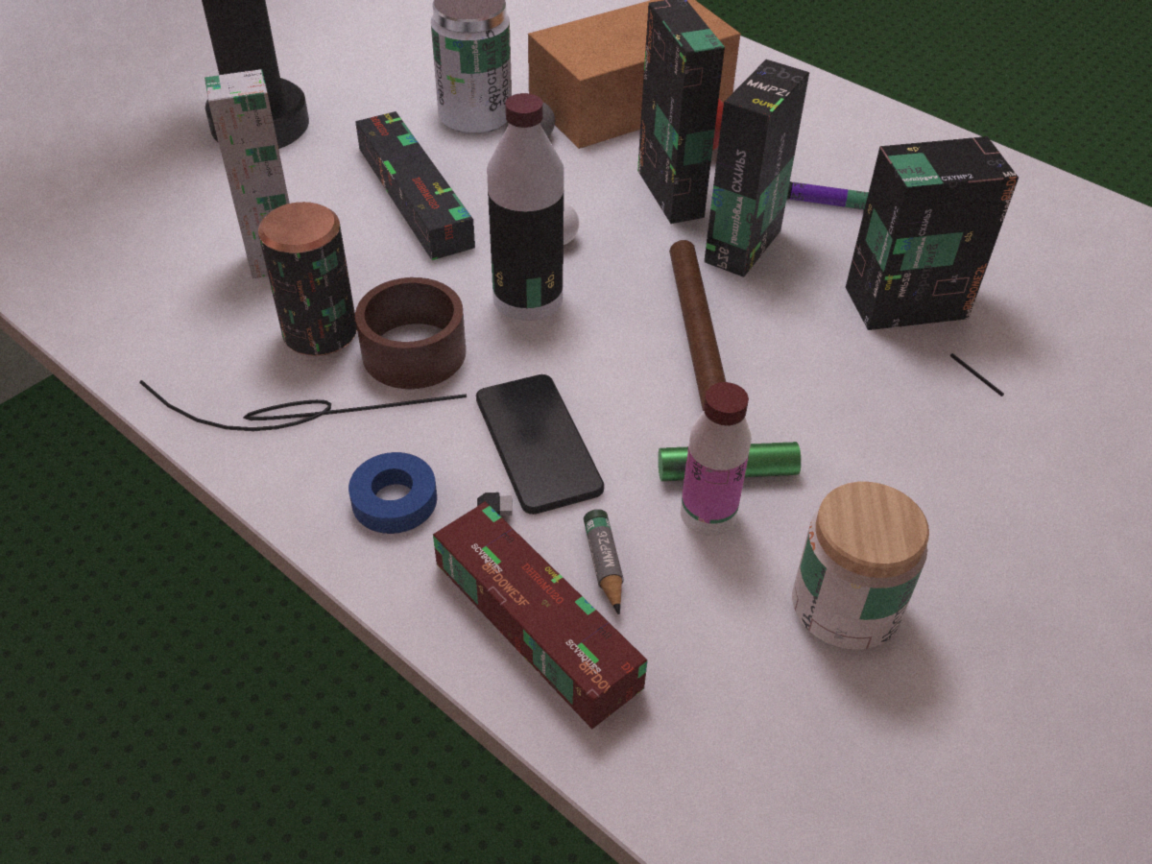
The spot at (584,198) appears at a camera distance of 117cm.
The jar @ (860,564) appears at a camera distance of 73cm.
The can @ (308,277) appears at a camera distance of 93cm.
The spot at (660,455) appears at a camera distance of 90cm.
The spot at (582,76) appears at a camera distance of 117cm.
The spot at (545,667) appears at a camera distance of 77cm.
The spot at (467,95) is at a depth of 120cm.
